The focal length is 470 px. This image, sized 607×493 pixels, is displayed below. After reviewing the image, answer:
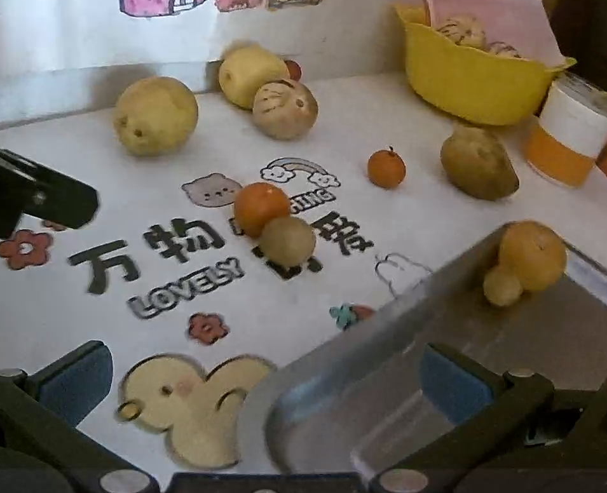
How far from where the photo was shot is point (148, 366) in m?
0.190

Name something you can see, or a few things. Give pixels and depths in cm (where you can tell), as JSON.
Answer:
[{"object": "small yellow fruit", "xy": [502, 286], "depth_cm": 26.8}, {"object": "steel tray", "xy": [546, 365]}]

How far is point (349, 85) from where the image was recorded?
507 millimetres

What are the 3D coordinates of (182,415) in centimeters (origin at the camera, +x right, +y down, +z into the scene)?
(-4.7, 6.8, 17.7)

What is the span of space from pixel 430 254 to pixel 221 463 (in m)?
0.194

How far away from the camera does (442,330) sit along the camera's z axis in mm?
251

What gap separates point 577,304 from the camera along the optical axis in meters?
0.297

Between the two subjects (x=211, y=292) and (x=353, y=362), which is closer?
(x=353, y=362)

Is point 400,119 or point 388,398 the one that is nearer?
point 388,398

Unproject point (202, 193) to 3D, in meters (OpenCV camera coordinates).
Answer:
(-0.063, -0.033, 0.293)

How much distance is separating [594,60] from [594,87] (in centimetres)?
34.3

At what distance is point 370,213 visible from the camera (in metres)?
0.323

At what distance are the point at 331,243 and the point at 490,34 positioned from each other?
1.082ft

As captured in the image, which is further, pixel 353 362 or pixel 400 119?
pixel 400 119

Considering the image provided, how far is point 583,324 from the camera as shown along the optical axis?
0.928 feet

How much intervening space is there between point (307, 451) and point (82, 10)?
306 millimetres

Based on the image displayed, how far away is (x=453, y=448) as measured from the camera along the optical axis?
6.5 cm

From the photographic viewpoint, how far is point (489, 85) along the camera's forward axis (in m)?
0.441
